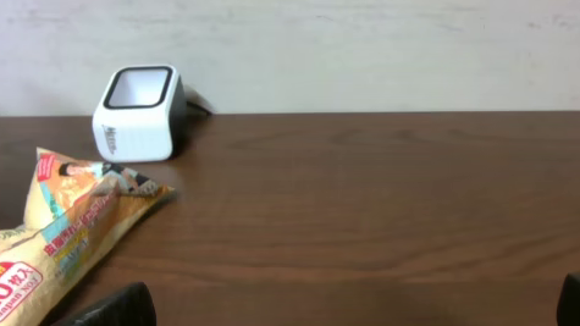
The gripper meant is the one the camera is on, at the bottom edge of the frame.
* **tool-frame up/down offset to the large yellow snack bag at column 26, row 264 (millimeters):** down by 95
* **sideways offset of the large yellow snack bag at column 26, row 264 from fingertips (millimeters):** left by 219
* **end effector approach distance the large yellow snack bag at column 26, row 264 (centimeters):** 14.1
